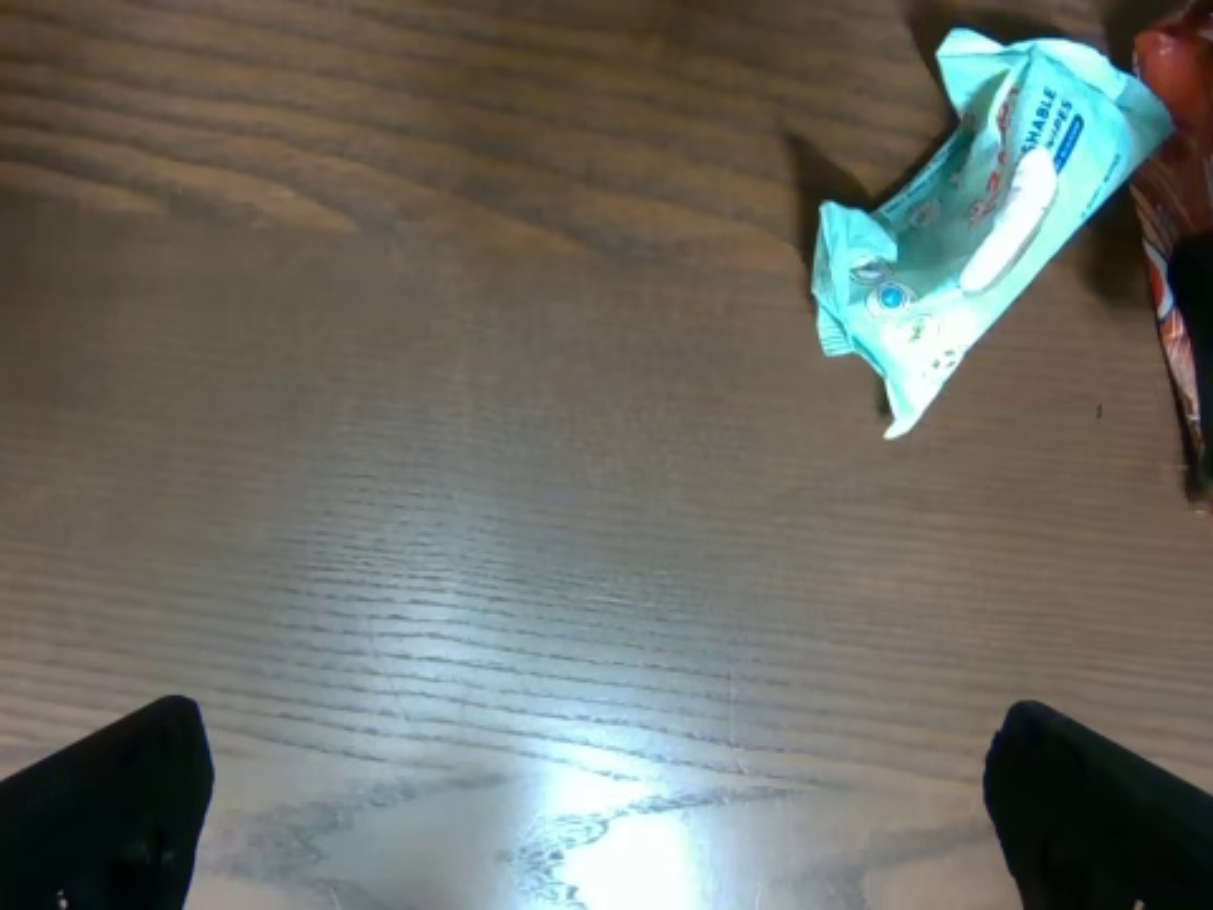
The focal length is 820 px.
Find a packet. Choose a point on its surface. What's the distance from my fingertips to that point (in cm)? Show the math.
Where the fingertips would meet: pixel (585, 747), depth ≈ 9.5 cm
Packet: pixel (926, 266), depth ≈ 23.9 cm
Ahead = object depth − fingertip depth = 23.9 − 9.5 = 14.4 cm
Right of the fingertips ≈ 9.8 cm
Down from the fingertips ≈ -8.9 cm
Straight-line distance = √(ahead² + right² + down²) = √(14.4² + 9.8² + (-8.9)²) = 19.6 cm
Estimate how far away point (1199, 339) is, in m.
0.237
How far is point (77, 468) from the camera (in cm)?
27.1
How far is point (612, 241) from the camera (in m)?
0.269
